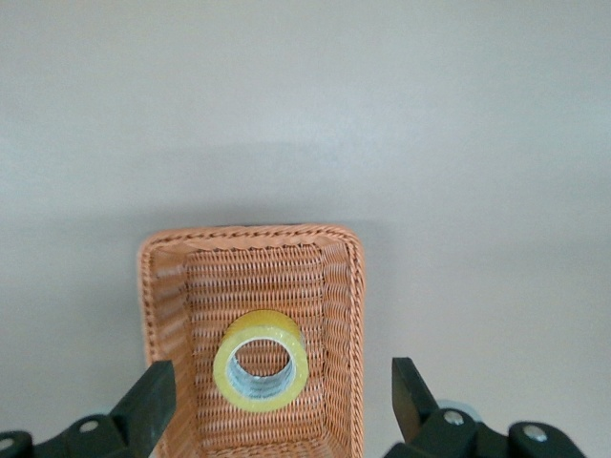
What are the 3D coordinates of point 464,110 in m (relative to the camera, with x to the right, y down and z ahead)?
(0.192, -0.148, 0.450)

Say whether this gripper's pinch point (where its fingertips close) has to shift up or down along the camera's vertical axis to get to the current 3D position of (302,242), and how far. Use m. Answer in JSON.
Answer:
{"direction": "up", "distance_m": 0.045}

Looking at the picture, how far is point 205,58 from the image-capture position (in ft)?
1.372

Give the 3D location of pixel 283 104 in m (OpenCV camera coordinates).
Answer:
(-0.029, -0.148, 0.433)

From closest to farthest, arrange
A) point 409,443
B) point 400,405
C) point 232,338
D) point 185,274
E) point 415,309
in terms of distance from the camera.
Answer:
point 409,443 → point 400,405 → point 232,338 → point 185,274 → point 415,309

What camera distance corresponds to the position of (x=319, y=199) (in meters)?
0.454

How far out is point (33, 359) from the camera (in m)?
0.454

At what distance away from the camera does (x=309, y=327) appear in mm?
482

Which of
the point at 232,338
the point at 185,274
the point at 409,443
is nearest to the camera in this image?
the point at 409,443

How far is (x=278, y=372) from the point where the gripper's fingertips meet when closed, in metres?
0.346

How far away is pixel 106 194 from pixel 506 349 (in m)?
0.556

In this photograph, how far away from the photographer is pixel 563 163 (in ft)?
1.542

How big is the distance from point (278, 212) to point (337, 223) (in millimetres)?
75

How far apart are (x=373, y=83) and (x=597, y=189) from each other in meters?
0.326

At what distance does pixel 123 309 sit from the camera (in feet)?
1.495

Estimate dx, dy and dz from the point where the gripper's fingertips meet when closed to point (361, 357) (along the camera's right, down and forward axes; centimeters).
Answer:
(7.3, 8.8, 26.5)

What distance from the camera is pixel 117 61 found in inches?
16.20

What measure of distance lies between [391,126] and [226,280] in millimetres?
276

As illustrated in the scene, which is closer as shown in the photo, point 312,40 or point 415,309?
point 312,40

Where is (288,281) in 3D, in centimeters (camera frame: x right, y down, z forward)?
(-2.4, 6.3, 46.4)

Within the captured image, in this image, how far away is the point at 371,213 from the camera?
0.462 metres

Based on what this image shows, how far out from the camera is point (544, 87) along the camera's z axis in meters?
0.453

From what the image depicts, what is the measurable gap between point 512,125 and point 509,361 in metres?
0.317

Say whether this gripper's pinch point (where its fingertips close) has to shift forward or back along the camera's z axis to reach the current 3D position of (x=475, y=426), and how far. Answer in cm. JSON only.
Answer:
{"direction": "back", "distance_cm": 6.3}

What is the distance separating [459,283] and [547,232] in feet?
0.441

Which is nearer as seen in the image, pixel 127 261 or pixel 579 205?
pixel 127 261
